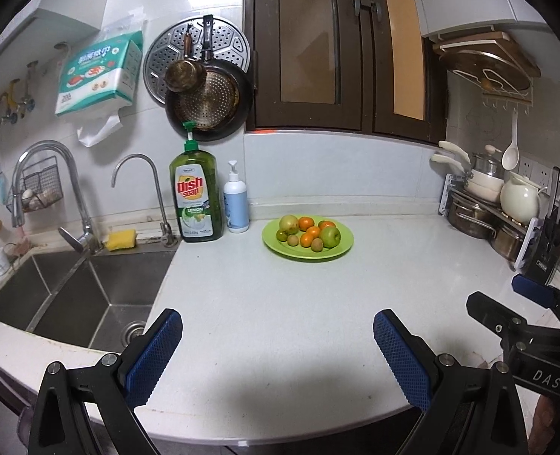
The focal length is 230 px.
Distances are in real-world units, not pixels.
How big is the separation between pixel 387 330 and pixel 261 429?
0.208 m

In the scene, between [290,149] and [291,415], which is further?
[290,149]

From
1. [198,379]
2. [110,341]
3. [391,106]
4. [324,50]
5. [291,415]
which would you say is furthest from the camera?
[391,106]

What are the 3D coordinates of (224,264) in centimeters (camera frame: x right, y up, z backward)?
(-11.7, -7.8, -47.7)

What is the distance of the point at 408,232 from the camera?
619mm

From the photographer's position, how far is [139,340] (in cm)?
7.2

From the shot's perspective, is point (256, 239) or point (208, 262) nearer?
point (208, 262)

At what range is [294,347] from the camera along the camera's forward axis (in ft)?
0.954

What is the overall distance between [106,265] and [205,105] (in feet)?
1.751

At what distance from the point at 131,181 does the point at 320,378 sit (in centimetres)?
68.5

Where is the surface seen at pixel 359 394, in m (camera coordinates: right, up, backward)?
(0.099, -0.200, -0.216)

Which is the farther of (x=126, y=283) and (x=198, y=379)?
(x=126, y=283)

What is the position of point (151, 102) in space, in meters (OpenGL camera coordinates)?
(-0.347, 0.349, -0.496)

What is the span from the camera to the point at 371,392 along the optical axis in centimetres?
21.6

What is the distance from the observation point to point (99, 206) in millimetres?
591

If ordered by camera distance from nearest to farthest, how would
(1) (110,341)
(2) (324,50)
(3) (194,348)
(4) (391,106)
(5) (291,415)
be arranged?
(5) (291,415) < (3) (194,348) < (1) (110,341) < (2) (324,50) < (4) (391,106)

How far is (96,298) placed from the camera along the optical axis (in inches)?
21.08

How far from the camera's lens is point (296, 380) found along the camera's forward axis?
0.791 feet

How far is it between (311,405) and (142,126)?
0.715m

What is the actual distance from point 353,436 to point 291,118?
2.427 ft

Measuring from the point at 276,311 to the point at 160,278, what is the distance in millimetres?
409

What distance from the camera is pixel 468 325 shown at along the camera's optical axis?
0.284 meters

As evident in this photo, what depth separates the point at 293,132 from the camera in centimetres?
61.7
